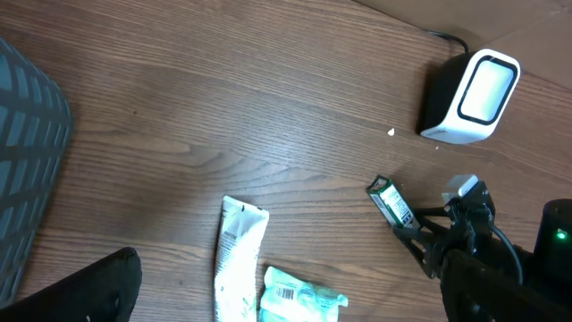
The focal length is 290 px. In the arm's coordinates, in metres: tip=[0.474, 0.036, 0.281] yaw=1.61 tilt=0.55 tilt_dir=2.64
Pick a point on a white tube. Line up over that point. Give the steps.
White tube: pixel (245, 218)
Spot straight below the gripper: (218, 189)
Error right in the picture ≈ 0.028 m
Error up in the picture ≈ -0.031 m
Picture right, in the arm's axes = (cos(yaw), sin(yaw)) = (cos(1.61), sin(1.61)) = (-0.039, 0.999)
Picture up, in the arm's axes = (-sin(yaw), cos(yaw)) = (-0.999, -0.039)
Move = error right × picture right + error up × picture up = 0.028 × (-0.039, 0.999) + (-0.031) × (-0.999, -0.039) = (0.030, 0.029) m
Goal = tip + move = (0.474, 0.036) + (0.030, 0.029) = (0.504, 0.065) m
Length of the move = √(0.030² + 0.029²) = 0.042 m
Lined up to begin with (within 0.02 m)? 0.042 ≥ 0.02, so no
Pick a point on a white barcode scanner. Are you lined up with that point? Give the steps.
White barcode scanner: pixel (477, 76)
Spot straight below the gripper: (218, 189)
Error right in the picture ≈ 0.325 m
Error up in the picture ≈ 0.150 m
Picture right, in the arm's axes = (cos(yaw), sin(yaw)) = (cos(1.61), sin(1.61)) = (-0.039, 0.999)
Picture up, in the arm's axes = (-sin(yaw), cos(yaw)) = (-0.999, -0.039)
Move = error right × picture right + error up × picture up = 0.325 × (-0.039, 0.999) + 0.150 × (-0.999, -0.039) = (-0.163, 0.319) m
Goal = tip + move = (0.474, 0.036) + (-0.163, 0.319) = (0.311, 0.355) m
Length of the move = √((-0.163)² + 0.319²) = 0.358 m
Lined up (within 0.02 m)? 0.358 ≥ 0.02, so no
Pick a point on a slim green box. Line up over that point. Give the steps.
Slim green box: pixel (384, 193)
Spot straight below the gripper: (218, 189)
Error right in the picture ≈ 0.226 m
Error up in the picture ≈ -0.008 m
Picture right, in the arm's axes = (cos(yaw), sin(yaw)) = (cos(1.61), sin(1.61)) = (-0.039, 0.999)
Picture up, in the arm's axes = (-sin(yaw), cos(yaw)) = (-0.999, -0.039)
Move = error right × picture right + error up × picture up = 0.226 × (-0.039, 0.999) + (-0.008) × (-0.999, -0.039) = (-0.001, 0.226) m
Goal = tip + move = (0.474, 0.036) + (-0.001, 0.226) = (0.473, 0.262) m
Length of the move = √((-0.001)² + 0.226²) = 0.226 m
Lined up to begin with (within 0.02 m)? 0.226 ≥ 0.02, so no
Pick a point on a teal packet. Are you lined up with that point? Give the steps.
Teal packet: pixel (297, 300)
Spot straight below the gripper: (218, 189)
Error right in the picture ≈ 0.094 m
Error up in the picture ≈ -0.137 m
Picture right, in the arm's axes = (cos(yaw), sin(yaw)) = (cos(1.61), sin(1.61)) = (-0.039, 0.999)
Picture up, in the arm's axes = (-sin(yaw), cos(yaw)) = (-0.999, -0.039)
Move = error right × picture right + error up × picture up = 0.094 × (-0.039, 0.999) + (-0.137) × (-0.999, -0.039) = (0.133, 0.099) m
Goal = tip + move = (0.474, 0.036) + (0.133, 0.099) = (0.607, 0.135) m
Length of the move = √(0.133² + 0.099²) = 0.166 m
Lined up (within 0.02 m)? 0.166 ≥ 0.02, so no
